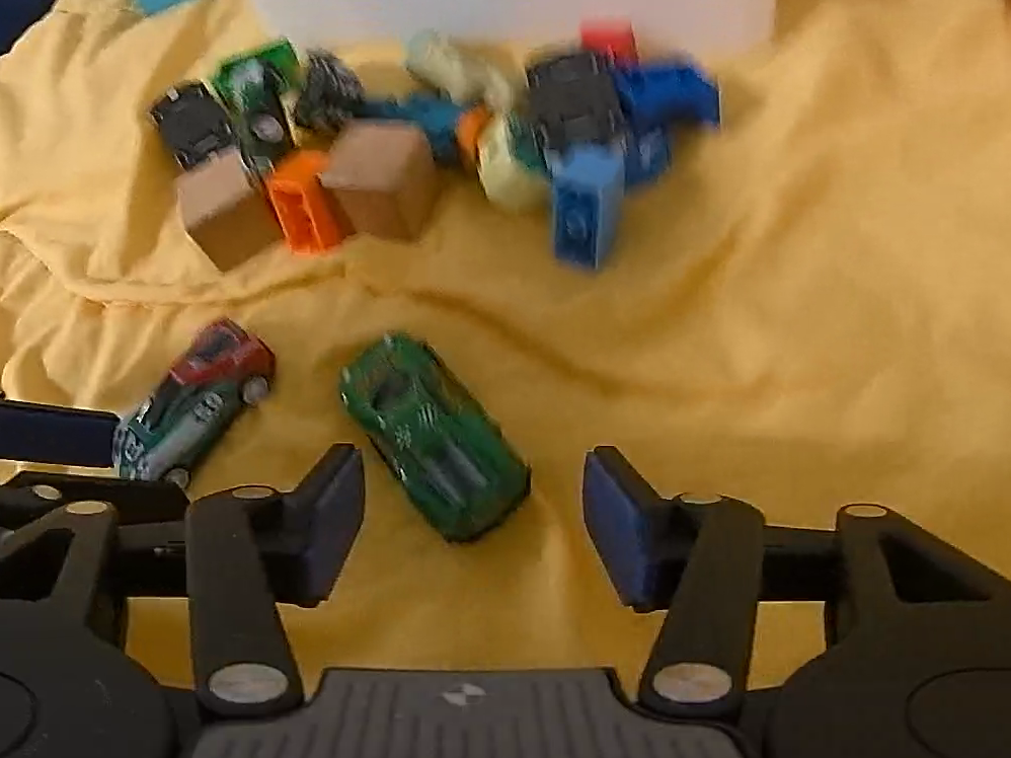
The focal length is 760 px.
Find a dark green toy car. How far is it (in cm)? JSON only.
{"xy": [435, 437], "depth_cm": 18.4}
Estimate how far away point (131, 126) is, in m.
0.344
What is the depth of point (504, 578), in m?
0.173
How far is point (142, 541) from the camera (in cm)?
8.6
